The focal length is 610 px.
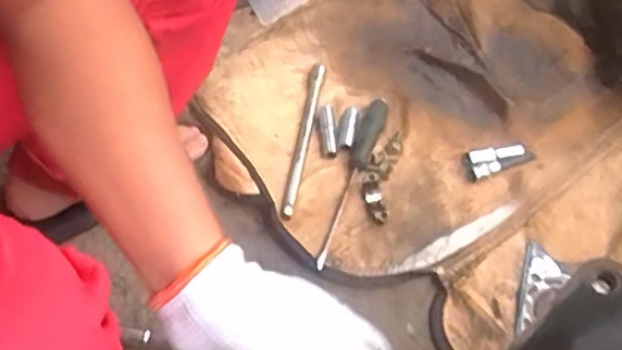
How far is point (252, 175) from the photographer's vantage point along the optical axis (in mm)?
778

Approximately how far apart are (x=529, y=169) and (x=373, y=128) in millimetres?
212

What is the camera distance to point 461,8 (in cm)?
97.3

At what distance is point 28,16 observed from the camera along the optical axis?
379 mm

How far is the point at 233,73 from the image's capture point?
0.859m

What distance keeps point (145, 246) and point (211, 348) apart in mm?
73

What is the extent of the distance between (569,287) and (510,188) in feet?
1.705

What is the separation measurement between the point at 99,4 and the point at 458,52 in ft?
2.170

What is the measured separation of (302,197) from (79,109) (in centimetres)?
42.6

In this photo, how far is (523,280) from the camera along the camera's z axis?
720 millimetres

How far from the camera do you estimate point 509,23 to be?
96.6 centimetres

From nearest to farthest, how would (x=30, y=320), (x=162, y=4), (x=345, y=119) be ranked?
(x=30, y=320)
(x=162, y=4)
(x=345, y=119)

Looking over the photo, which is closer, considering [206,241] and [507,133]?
[206,241]

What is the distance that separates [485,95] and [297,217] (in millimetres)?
335

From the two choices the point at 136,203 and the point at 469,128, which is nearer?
the point at 136,203

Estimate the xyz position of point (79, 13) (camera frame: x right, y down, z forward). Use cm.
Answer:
(-14.4, -10.0, 38.2)

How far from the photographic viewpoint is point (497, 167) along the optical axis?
79.8 centimetres

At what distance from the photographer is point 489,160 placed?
80.2 cm

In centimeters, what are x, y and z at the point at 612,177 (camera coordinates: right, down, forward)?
(39.2, 0.4, 79.6)

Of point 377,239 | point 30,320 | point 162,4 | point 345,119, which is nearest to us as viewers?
point 30,320

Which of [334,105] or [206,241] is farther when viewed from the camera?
[334,105]

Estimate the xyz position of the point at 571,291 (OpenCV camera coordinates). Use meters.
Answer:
(0.125, 0.056, 0.295)

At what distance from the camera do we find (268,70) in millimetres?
874
